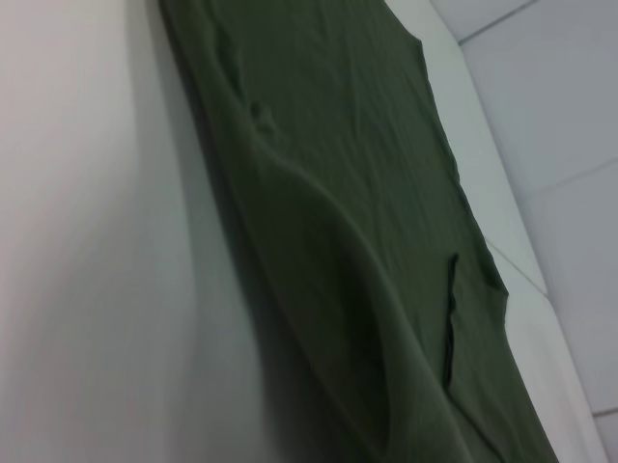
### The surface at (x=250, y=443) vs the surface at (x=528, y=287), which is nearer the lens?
the surface at (x=250, y=443)

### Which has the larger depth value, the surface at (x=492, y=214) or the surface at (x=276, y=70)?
the surface at (x=492, y=214)

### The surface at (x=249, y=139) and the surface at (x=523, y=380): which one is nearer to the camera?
the surface at (x=249, y=139)

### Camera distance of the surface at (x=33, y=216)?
around 19.5 centimeters

